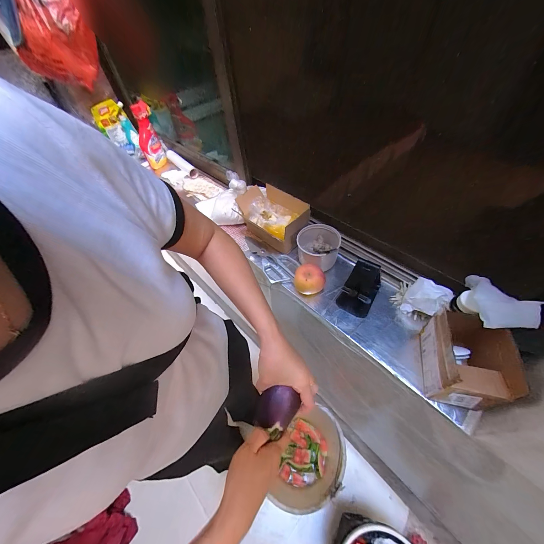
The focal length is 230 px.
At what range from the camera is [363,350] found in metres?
0.48

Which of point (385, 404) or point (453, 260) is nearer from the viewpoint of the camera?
point (453, 260)

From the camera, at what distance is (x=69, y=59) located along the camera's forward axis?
0.86 meters

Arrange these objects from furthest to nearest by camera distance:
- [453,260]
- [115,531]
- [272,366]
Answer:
[115,531] > [453,260] > [272,366]

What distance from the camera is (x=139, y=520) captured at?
901 millimetres

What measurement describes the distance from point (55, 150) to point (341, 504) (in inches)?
51.42

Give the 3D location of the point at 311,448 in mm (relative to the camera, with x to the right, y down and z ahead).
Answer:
(165, 742, 970)

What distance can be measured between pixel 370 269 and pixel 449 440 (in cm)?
69.0

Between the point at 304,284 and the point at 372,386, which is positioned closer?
the point at 304,284

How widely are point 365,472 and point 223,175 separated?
130.7 cm

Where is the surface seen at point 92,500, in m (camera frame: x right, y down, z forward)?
(-0.147, 0.187, 0.189)

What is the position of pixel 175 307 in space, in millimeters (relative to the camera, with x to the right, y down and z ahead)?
(-100, 37, 238)

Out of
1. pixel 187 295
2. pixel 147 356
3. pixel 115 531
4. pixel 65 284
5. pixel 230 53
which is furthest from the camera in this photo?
pixel 115 531

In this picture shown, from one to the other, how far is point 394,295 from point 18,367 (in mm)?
597

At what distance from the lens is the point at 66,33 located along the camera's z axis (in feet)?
2.71

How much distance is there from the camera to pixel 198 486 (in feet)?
3.25

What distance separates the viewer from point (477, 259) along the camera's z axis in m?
0.56

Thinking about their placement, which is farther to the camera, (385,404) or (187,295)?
(385,404)

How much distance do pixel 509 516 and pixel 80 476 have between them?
39.02 inches

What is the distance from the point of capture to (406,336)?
1.607 ft

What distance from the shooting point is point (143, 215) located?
22.9cm

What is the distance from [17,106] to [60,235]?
0.09 m

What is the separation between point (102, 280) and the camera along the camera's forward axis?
6.89 inches
